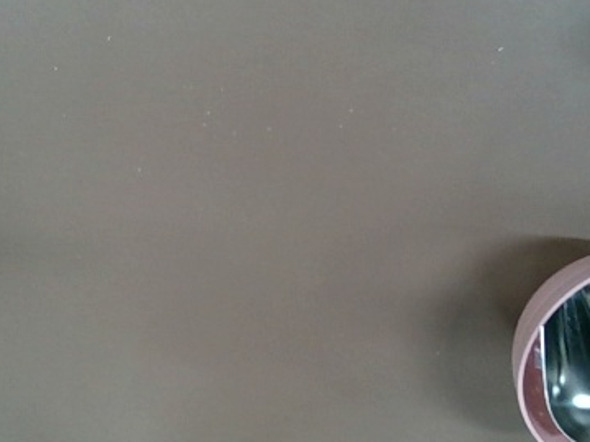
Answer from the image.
Can you tell me whether the spot at [187, 20] or the spot at [146, 396] is closer to the camera? Answer in JSON.

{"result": "spot at [187, 20]"}

Can you tell how far the spot at [143, 207] is from the camera (inches)? A rough figure will do. Answer in JSON.

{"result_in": 22}

what is distance between the spot at [559, 356] and the spot at [125, 230]
I need it in inches. A rough figure will do. Answer in JSON.

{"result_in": 15}

Does the gap between the lens and the spot at [131, 146] exceed 10 in? Answer in JSON.

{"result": true}

what is distance of the spot at [559, 356] to the camera
I need it in inches. A rough figure will do. Answer in JSON.

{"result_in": 21}

From this vantage point, how far off is the spot at [125, 230] (inches)? A rough figure will do. Answer in JSON.

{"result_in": 22}

